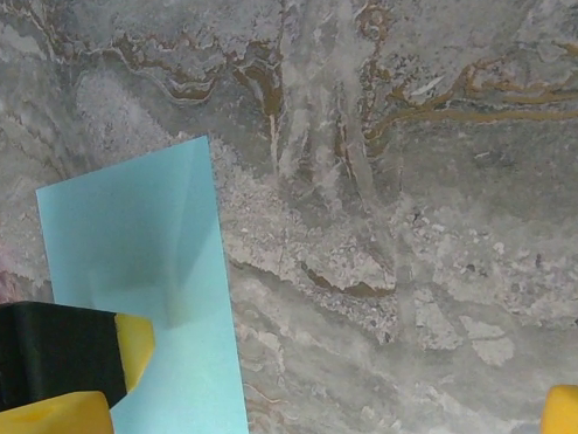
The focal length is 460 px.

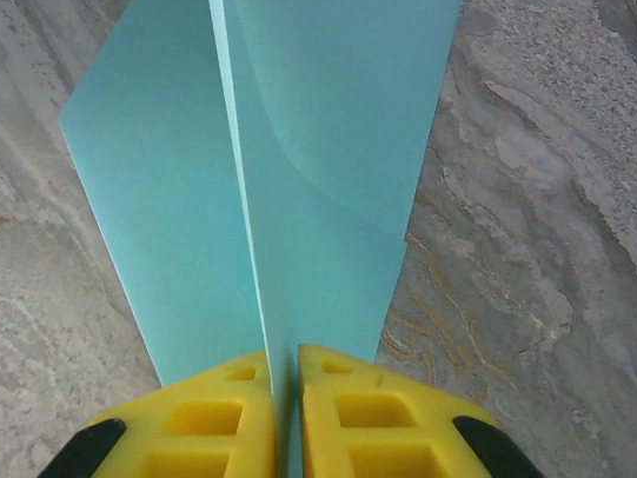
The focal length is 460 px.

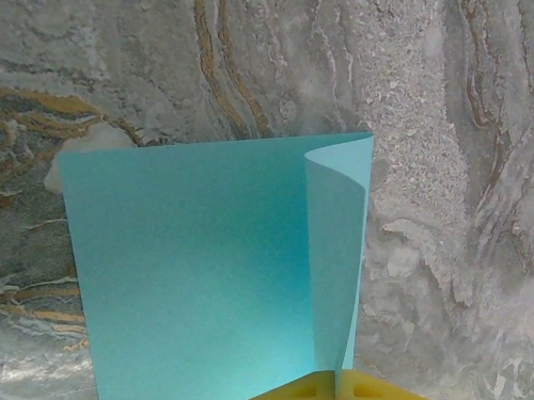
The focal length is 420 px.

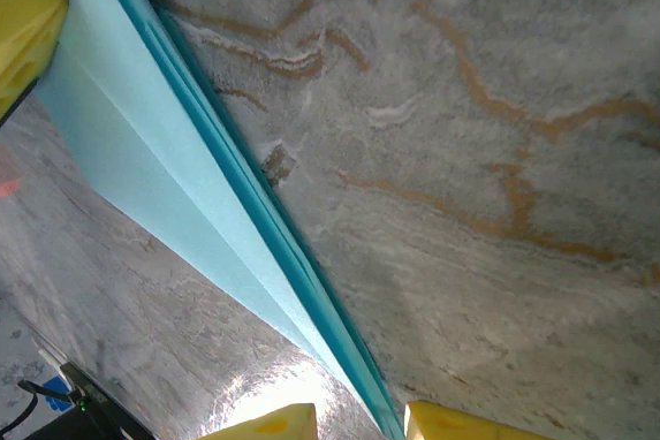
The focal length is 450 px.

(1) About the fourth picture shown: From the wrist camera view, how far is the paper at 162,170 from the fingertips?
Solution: Approximately 80mm.
